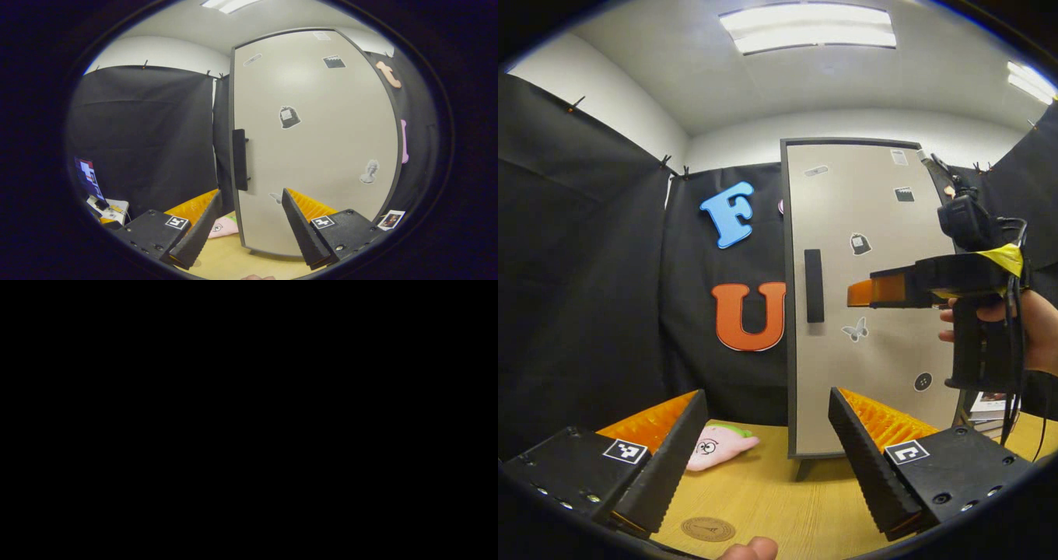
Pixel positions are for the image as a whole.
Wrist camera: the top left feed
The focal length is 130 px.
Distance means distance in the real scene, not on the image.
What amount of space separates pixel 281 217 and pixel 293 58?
0.421 m

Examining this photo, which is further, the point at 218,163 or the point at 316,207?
the point at 218,163

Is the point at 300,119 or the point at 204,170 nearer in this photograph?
the point at 300,119

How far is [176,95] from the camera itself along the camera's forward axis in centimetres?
89.6

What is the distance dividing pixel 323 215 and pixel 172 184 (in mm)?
1042

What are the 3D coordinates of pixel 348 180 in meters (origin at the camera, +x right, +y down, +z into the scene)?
(0.176, 0.075, 0.159)

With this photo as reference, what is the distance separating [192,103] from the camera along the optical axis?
3.342 feet

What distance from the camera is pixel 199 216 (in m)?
0.079

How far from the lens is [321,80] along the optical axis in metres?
0.185

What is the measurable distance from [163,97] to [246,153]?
1.020m

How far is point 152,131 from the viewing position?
2.575ft

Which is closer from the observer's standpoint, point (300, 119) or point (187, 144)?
point (300, 119)

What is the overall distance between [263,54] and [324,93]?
0.215 meters

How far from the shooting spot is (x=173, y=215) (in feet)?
0.233

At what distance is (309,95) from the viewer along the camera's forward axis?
20.3 centimetres

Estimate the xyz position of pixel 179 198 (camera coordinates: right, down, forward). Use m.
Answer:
(-0.557, 0.505, 0.776)

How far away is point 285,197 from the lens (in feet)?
0.414
